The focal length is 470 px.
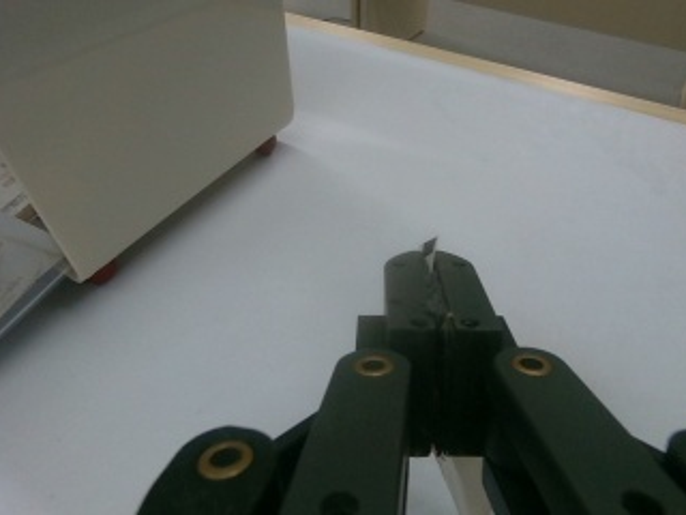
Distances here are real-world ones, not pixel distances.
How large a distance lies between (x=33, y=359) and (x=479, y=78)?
34.3cm

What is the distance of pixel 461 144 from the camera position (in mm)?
301

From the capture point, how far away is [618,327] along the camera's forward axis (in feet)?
0.659

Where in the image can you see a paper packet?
(427, 249)

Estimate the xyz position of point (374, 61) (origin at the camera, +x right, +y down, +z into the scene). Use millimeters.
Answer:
(26, -163, 386)

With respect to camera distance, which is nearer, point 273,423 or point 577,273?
point 273,423

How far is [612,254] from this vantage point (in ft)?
0.761

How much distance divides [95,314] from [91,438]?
0.058 metres

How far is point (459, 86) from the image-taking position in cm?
35.7

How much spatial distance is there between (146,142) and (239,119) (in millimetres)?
57

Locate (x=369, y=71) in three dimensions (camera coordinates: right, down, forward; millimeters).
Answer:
(22, -149, 372)

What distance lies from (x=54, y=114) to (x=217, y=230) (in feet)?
0.310

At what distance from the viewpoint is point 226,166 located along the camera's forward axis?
0.253 meters

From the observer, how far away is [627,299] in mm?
212

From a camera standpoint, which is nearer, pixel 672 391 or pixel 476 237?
pixel 672 391

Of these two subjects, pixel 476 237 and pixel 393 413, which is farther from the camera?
pixel 476 237

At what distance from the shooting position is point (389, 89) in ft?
1.162

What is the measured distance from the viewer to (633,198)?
26.4 centimetres
